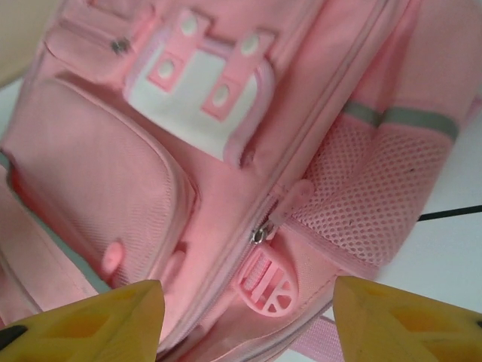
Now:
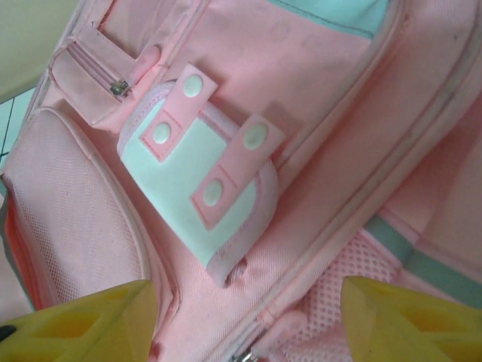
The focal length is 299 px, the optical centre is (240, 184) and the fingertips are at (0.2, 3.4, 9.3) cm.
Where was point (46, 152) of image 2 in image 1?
[50, 117]
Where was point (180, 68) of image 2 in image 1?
[175, 16]
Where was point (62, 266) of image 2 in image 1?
[77, 210]
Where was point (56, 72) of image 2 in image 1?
[51, 46]
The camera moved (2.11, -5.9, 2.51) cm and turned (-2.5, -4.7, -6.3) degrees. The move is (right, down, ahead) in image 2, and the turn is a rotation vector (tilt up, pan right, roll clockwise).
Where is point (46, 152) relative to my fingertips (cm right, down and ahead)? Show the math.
Match in image 1: (50, 117)
Lens distortion: small
With the camera's turn undone = (50, 117) rotated by (2.5, 4.7, 6.3) degrees = (89, 88)
Shift in y = 88 - 152 = -64 px
Pixels from centre = 88 - 184 = -96 px
Depth = (focal length · move down - pixels from centre · move ahead) / shift = (299 · (-5.9) - (-96) · 2.51) / (-64) = (-1764.1 - (-240.96)) / (-64) = -1523.14 / (-64) = 23.8 cm
Right of the camera ≈ -15.7 cm
Down from the camera ≈ -2.5 cm
From the fingertips = (right, down, depth) - fingertips = (-15.7, -2.5, 23.8) - (0.2, 3.4, 9.3) = (-15.9, -5.9, 14.5) cm
Would the fingertips close on that exact spot? no
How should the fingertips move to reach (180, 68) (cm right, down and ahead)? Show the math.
Match in image 1: (175, 16)
Lens distortion: small
With the camera's turn undone = (175, 16) rotated by (2.5, 4.7, 6.3) degrees = (219, -4)
Shift in y = -4 - 68 = -72 px
Pixels from centre = -4 - 184 = -188 px
Depth = (focal length · move down - pixels from centre · move ahead) / shift = (299 · (-5.9) - (-188) · 2.51) / (-72) = (-1764.1 - (-471.88)) / (-72) = -1292.22 / (-72) = 17.9 cm
Right of the camera = (x - centre x) · depth / focal length = (180 - 240) · 17.9 / 299 = -3.6 cm
Down from the camera = (y - centre y) · depth / focal length = (68 - 184) · 17.9 / 299 = -6.9 cm
From the fingertips = (right, down, depth) - fingertips = (-3.6, -6.9, 17.9) - (0.2, 3.4, 9.3) = (-3.8, -10.3, 8.6) cm
Would the fingertips close on that exact spot? no
